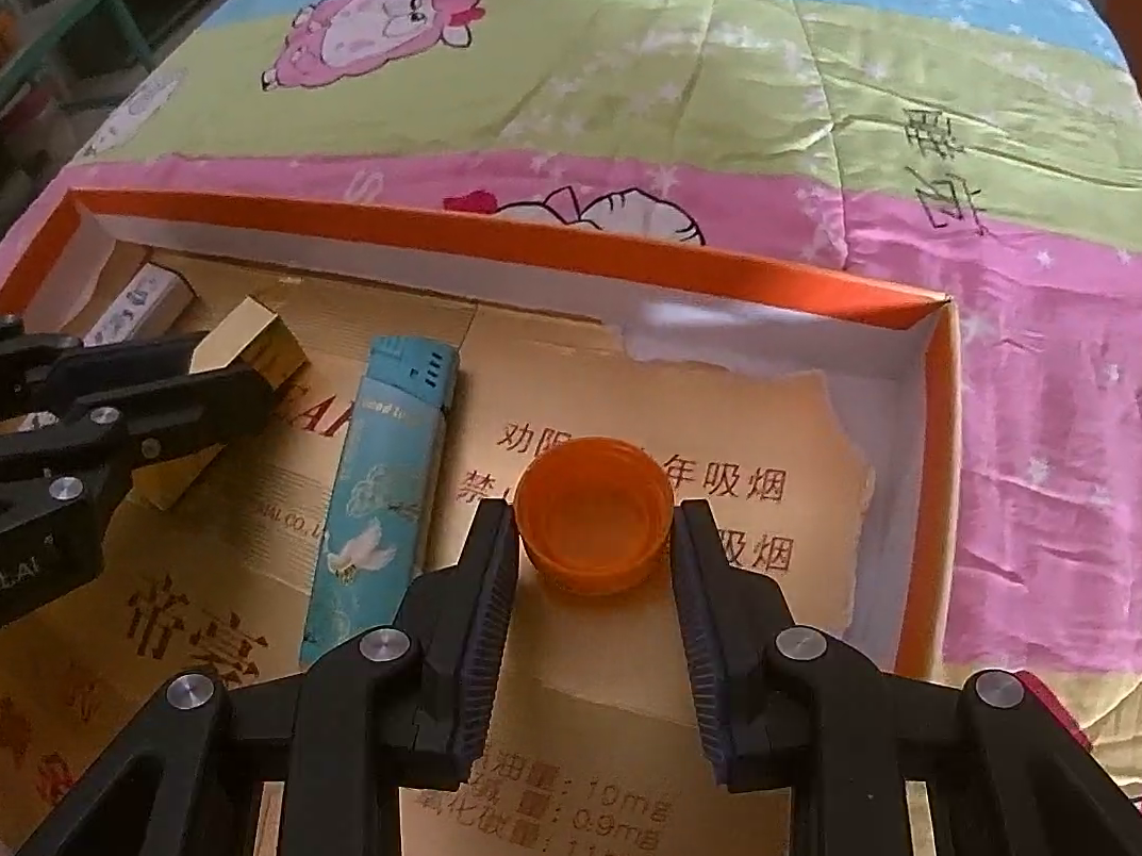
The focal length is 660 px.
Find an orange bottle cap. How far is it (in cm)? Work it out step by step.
Pixel: (596, 526)
Edges: (580, 597), (603, 436)
Size in pixels = √((603 - 580)² + (597 - 436)²) = 163 px
Actual size ≈ 3.1 cm
Depth = focal length × actual size / size in pixels = 660 × 3.1 / 163 = 12.6 cm
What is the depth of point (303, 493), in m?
0.146
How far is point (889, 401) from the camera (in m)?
0.132
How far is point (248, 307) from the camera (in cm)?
16.0
